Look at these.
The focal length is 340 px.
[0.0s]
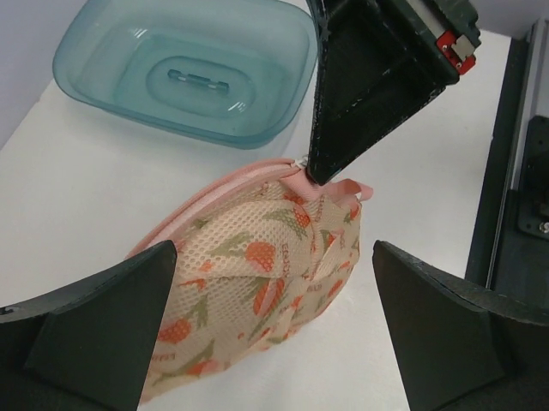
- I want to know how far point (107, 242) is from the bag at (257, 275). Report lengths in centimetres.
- 36.0 cm
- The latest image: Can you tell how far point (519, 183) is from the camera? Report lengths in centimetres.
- 48.1 cm
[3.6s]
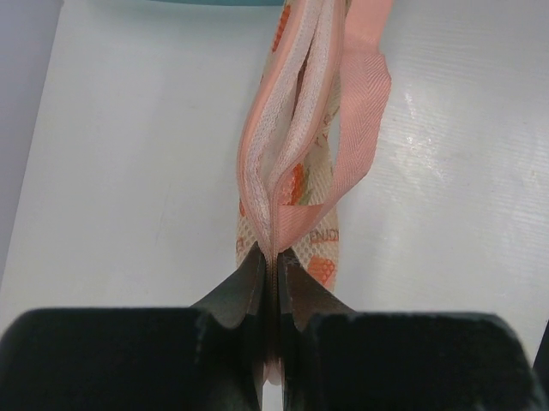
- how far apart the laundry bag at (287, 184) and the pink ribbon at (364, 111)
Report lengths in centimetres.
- 4.4 cm
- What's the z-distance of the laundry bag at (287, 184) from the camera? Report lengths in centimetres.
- 13.2 cm
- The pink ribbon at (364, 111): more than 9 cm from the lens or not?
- yes
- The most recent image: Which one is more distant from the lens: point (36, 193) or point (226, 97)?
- point (36, 193)
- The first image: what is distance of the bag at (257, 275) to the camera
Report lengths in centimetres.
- 17.5 cm
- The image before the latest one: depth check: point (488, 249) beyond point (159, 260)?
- yes
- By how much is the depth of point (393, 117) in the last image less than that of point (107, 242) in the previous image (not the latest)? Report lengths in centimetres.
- 9.5 cm
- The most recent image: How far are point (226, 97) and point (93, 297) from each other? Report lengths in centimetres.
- 33.3 cm
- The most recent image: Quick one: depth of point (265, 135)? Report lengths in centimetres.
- 12.6 cm
